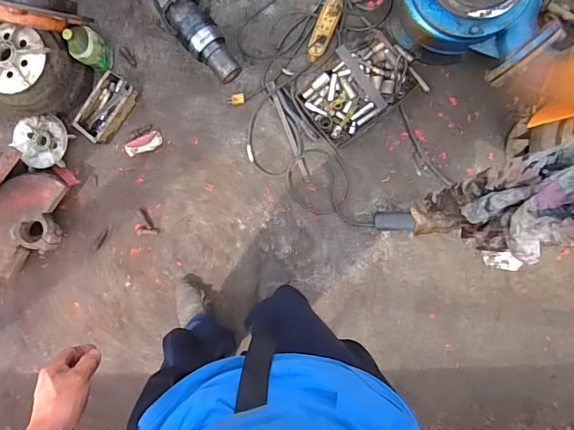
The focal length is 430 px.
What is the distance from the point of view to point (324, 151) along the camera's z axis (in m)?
1.386

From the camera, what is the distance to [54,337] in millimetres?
1348

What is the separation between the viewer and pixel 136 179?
137.0cm

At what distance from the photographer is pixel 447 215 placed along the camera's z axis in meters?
0.903

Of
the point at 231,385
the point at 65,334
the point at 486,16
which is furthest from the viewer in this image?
the point at 65,334

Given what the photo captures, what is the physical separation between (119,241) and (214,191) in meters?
0.353

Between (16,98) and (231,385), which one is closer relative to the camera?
(231,385)

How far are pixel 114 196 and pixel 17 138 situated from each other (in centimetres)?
35.5

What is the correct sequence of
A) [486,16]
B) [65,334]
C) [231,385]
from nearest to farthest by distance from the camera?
[231,385], [486,16], [65,334]

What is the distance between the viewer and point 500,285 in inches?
55.32

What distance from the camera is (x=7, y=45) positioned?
1.192 metres

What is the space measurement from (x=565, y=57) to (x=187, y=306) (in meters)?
1.213

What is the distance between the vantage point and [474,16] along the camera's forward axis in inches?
45.44

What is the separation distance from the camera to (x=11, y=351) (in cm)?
136.8

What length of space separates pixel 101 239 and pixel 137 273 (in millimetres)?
160

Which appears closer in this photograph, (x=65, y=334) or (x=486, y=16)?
(x=486, y=16)

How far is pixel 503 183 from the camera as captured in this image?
68.8 centimetres

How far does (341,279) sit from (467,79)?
2.443ft

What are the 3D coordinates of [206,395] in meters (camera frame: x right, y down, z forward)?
(-0.087, 0.192, 0.462)

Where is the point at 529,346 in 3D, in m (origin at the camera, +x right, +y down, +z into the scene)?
(0.738, 0.403, 1.409)

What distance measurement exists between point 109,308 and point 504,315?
1.246 metres

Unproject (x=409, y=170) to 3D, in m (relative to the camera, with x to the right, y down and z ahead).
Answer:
(0.384, -0.143, 1.417)

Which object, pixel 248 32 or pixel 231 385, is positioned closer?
pixel 231 385
